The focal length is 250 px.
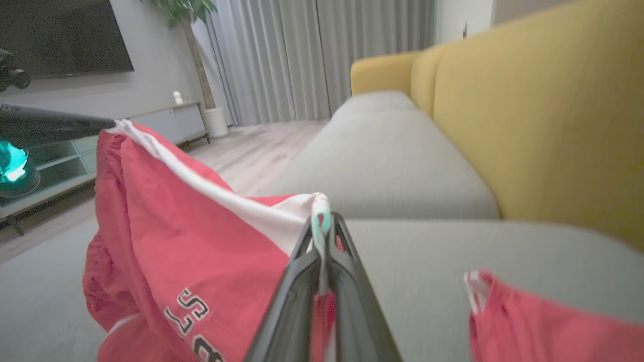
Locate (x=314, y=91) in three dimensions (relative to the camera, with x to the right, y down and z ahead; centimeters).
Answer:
(-11.3, -151.7, 342.7)

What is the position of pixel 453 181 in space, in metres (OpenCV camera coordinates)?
(0.290, -0.043, 0.545)

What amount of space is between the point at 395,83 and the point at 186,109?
215.6 cm

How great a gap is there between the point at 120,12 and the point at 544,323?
3.465m

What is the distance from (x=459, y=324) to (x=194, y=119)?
3.095 meters

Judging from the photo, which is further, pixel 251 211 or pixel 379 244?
pixel 379 244

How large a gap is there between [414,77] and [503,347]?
2228 millimetres

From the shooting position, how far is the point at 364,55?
3119mm

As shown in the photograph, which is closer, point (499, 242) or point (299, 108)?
point (499, 242)

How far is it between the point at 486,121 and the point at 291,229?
0.688 m

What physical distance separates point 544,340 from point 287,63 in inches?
149.71

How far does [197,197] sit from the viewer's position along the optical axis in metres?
0.186

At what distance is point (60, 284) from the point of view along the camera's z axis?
13.44 inches

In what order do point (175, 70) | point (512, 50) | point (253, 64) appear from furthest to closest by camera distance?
point (253, 64) > point (175, 70) > point (512, 50)

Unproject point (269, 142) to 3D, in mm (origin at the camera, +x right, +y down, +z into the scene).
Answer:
(-570, -637, 2669)

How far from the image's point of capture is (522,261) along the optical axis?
0.284 meters

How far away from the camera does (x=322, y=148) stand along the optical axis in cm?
85.3

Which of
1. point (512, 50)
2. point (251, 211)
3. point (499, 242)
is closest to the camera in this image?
point (251, 211)

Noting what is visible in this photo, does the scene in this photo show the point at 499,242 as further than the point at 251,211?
Yes

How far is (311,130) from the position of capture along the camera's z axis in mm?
2869

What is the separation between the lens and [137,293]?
0.183 m

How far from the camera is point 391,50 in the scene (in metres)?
3.038

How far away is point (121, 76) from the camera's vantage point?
225.3 centimetres
